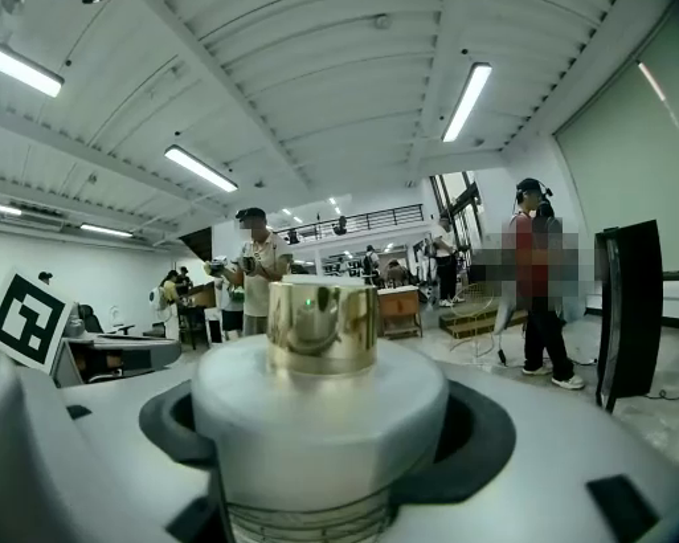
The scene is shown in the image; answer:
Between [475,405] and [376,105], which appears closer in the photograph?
[475,405]

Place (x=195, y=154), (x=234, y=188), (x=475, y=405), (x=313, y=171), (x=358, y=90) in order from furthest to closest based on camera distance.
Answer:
(x=313, y=171) → (x=234, y=188) → (x=195, y=154) → (x=358, y=90) → (x=475, y=405)

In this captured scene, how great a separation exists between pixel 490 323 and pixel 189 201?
4.988 m

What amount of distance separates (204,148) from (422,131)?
2838 mm

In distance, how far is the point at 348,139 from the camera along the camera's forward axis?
92.20 inches

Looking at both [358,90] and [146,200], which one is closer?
[358,90]

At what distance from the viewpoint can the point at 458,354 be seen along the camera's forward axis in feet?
6.632

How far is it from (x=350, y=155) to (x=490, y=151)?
263.9 centimetres

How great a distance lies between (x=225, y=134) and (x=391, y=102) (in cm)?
189.2

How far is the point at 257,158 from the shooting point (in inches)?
92.47

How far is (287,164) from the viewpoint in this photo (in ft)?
7.898

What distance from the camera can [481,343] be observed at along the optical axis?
2.111 meters

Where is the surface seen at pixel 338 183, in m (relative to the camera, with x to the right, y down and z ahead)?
(-0.007, -1.586, 3.396)

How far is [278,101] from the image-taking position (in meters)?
1.502

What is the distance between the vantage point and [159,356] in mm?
153

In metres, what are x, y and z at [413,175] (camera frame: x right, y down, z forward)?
(1.307, -1.636, 3.151)

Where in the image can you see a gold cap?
[322,331]

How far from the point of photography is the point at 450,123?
5.764ft
